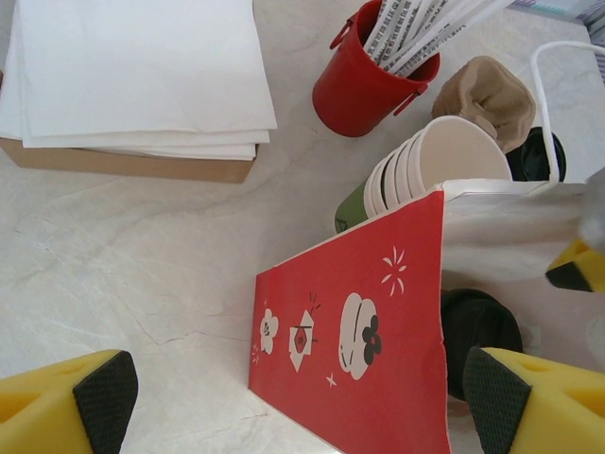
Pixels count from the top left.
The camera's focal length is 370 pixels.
If I stand where the camera is, which way do I move my hand to go from the black lid at (475, 321) to the red cup at (355, 94), left or right?
Left
If this photo were flipped vertically, which side of the red cup at (355, 94) would the black lid at (475, 321) appear on, right or left?
Right
